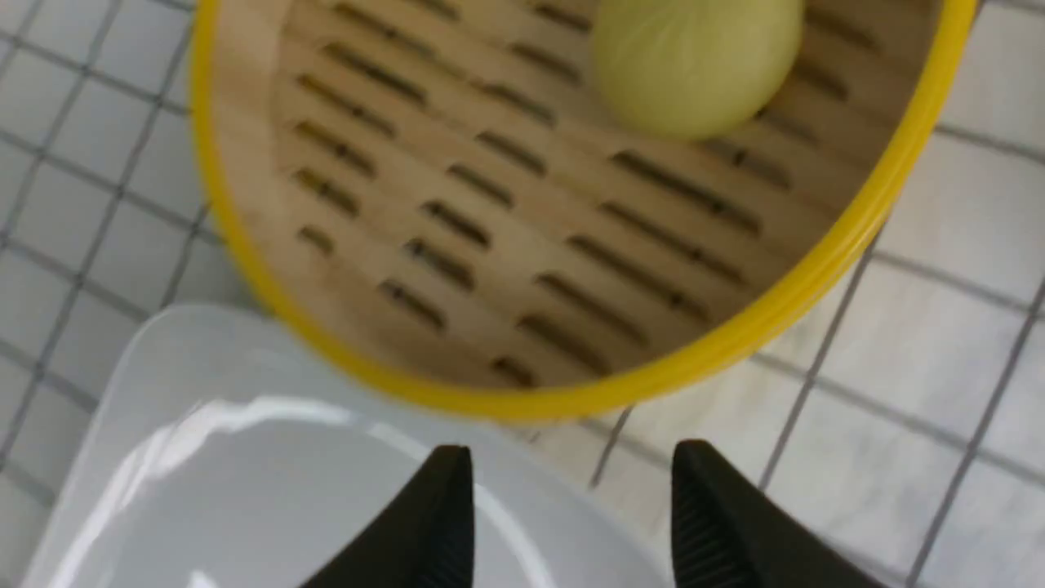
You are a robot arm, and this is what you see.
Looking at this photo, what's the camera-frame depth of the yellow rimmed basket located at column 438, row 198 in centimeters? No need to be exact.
About 25 cm

